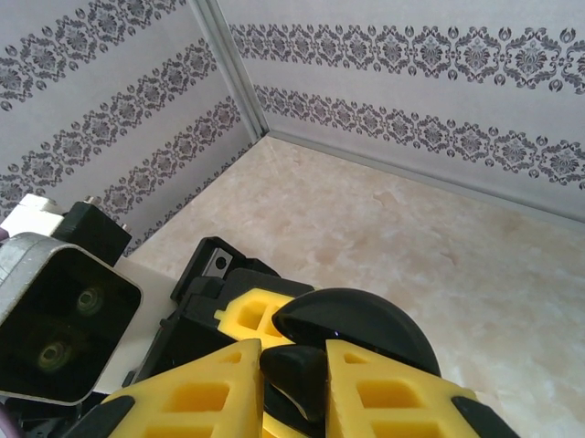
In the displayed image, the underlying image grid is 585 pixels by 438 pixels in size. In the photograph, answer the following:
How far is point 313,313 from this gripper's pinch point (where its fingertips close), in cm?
1.3

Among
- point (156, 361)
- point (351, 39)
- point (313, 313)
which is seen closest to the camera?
point (313, 313)

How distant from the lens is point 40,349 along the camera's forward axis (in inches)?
3.85

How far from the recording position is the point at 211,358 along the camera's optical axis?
8.0 centimetres

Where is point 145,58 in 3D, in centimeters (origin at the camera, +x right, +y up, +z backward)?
(-27.6, 30.9, -67.0)

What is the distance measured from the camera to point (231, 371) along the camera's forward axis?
0.07m

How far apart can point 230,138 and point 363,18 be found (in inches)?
17.65

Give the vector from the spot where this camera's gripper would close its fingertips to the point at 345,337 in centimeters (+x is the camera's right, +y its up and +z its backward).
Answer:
(1.3, 0.6, 0.1)

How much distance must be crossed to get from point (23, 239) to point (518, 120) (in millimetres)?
531

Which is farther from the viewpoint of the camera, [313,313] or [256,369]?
[313,313]

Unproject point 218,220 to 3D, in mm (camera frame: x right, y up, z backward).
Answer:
(-146, 5, -702)

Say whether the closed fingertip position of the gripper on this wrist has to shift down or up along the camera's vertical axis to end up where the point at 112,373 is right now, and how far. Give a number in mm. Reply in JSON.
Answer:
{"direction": "down", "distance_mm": 25}

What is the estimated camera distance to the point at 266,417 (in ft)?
0.36

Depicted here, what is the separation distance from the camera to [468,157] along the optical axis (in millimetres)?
551

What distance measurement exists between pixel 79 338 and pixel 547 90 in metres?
0.51

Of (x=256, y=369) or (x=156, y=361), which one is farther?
(x=156, y=361)

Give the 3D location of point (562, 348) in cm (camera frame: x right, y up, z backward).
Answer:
(29.3, -13.6, -38.5)

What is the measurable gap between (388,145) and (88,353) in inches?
24.47

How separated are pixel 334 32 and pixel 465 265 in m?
0.40

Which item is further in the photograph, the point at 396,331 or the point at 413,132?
the point at 413,132

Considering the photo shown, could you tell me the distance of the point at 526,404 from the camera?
0.36 m

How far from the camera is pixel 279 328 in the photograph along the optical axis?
0.349 feet

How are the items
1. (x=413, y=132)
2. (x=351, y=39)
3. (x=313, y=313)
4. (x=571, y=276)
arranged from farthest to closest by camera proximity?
1. (x=413, y=132)
2. (x=351, y=39)
3. (x=571, y=276)
4. (x=313, y=313)

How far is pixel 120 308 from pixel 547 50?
47.8cm

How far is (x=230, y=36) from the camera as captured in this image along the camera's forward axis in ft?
2.44

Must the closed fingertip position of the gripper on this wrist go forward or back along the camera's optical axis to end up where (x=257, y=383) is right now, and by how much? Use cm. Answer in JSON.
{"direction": "back", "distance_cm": 1.7}

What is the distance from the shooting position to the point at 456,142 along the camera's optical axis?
0.55 meters
